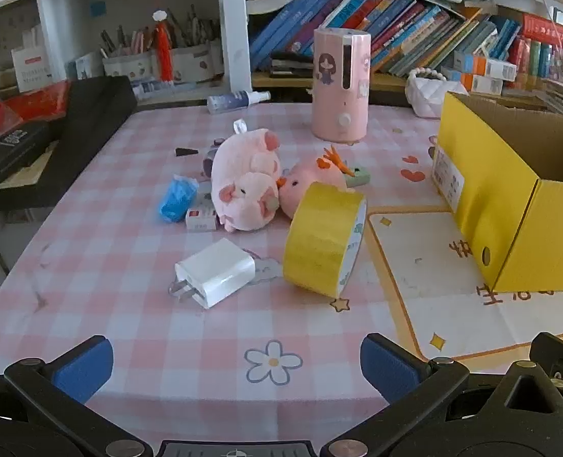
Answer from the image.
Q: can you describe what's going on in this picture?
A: a robot gripper with blue pads is open over a desk with a checked cover, where a charger-like plug, a roll of tape, some plush toys and a few small items are lying. there's an open cardboard box on the right, and shelves with books and pen holders at the back.
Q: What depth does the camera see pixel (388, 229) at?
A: I'd estimate 0.379 meters.
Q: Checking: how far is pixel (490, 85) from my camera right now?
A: Approximately 0.710 meters.
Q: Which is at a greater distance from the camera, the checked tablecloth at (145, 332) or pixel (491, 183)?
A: pixel (491, 183)
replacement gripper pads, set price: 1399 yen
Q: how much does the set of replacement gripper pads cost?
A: the set costs 1399 yen.
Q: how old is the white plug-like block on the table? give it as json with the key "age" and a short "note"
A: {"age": null, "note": "can't tell its age from a photo"}
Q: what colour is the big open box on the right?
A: yellow on the outside
